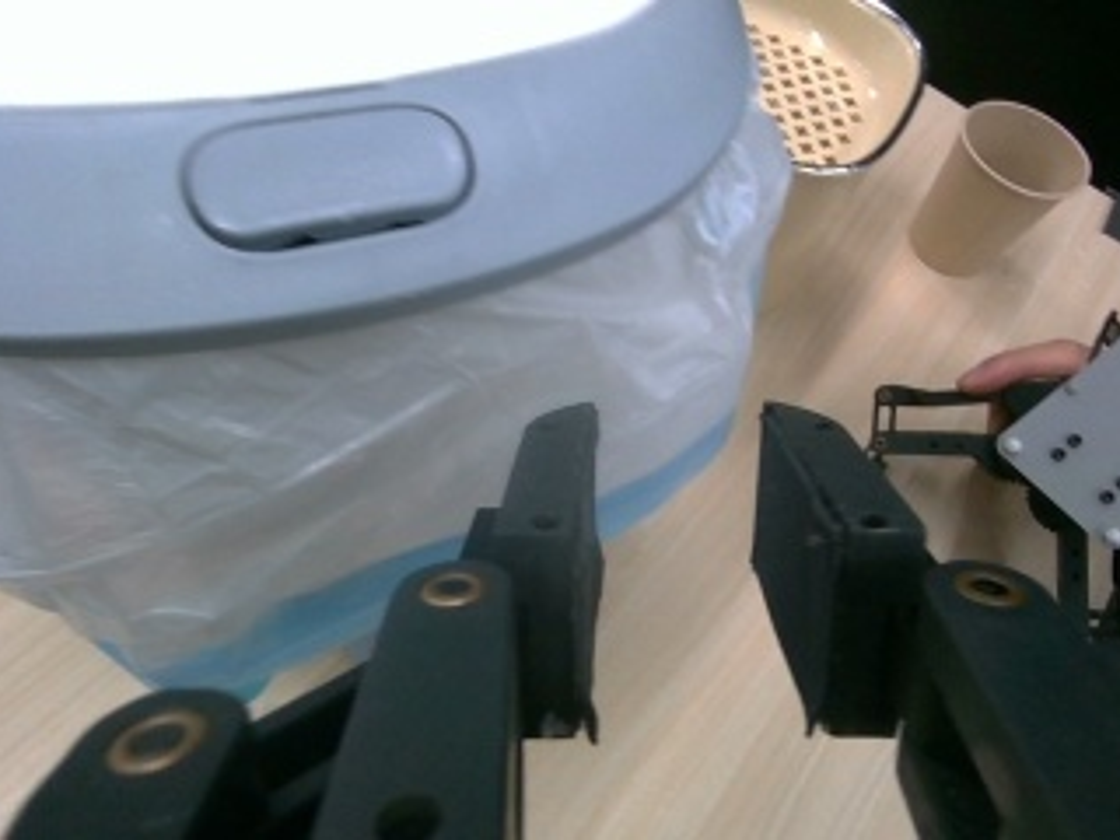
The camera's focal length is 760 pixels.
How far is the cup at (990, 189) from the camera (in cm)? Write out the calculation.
Physical size: about 6.0 cm
Opposite edges: (953, 147), (1024, 229)
Size in pixels = sqrt((1024 - 953)^2 + (229 - 147)^2) = 108 px
Distance from the camera = focal length * physical size / size in pixels = 760 * 6.0 / 108 = 42.2 cm
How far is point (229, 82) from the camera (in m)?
0.121
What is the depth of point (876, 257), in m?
0.469
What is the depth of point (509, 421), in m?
0.144
